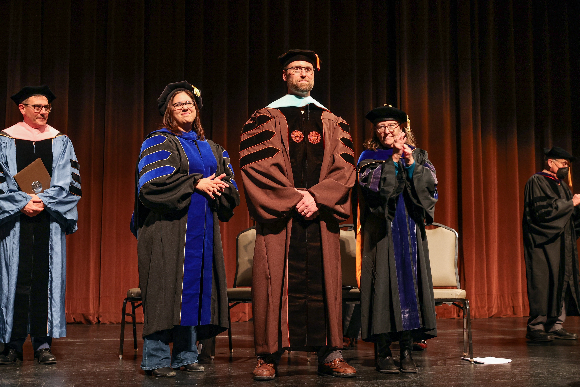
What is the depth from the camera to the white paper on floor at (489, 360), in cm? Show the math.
Edges: (461, 358), (510, 359)
Actual size parallel to the image plane ≈ 32.8 cm
Apparent size = √((510 − 461)² + (359 − 358)²) = 49 px
Focal length ≈ 520 px
Distance from the camera = focal length × actual size / apparent size = 520 × 32.8 / 49 = 348.1 cm
